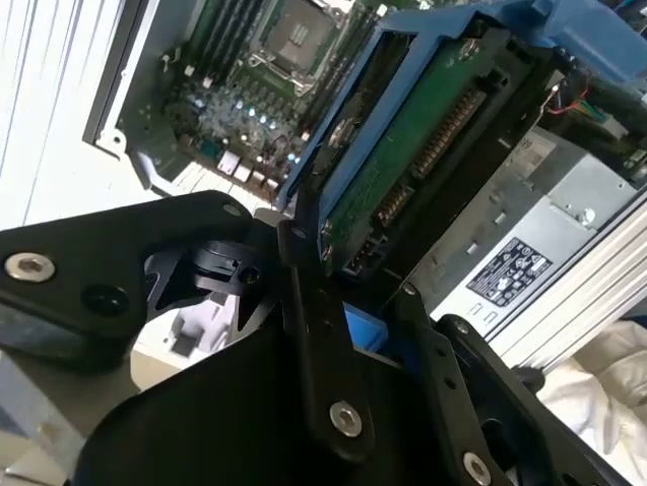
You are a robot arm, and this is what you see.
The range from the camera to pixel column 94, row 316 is 6.5 centimeters.
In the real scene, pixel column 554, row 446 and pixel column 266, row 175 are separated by 43.2 centimeters, point to point.
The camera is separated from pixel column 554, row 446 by 8.6 centimeters.
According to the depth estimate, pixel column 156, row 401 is 6.2 centimeters from the camera.
